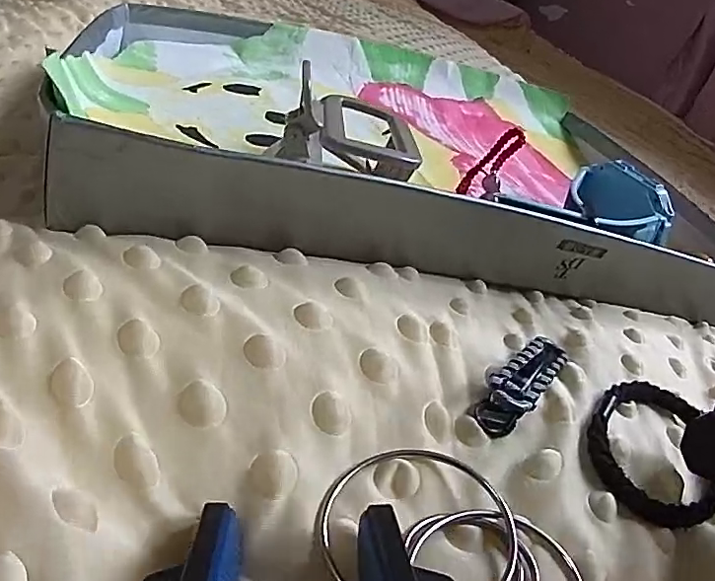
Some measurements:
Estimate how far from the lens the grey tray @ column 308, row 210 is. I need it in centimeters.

18.1 centimetres from the camera.

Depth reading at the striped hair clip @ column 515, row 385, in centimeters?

The striped hair clip @ column 515, row 385 sits about 16.9 centimetres away.

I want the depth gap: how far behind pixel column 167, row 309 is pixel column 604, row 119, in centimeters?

Something like 82.3 centimetres.

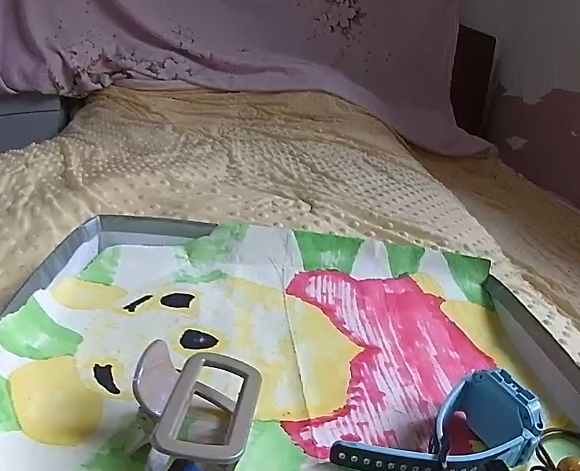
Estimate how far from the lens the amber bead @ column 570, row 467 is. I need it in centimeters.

17.7 centimetres from the camera.

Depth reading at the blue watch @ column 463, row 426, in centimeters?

The blue watch @ column 463, row 426 sits about 22.6 centimetres away.

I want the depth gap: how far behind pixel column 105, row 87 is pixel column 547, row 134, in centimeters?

Something like 19.6 centimetres.

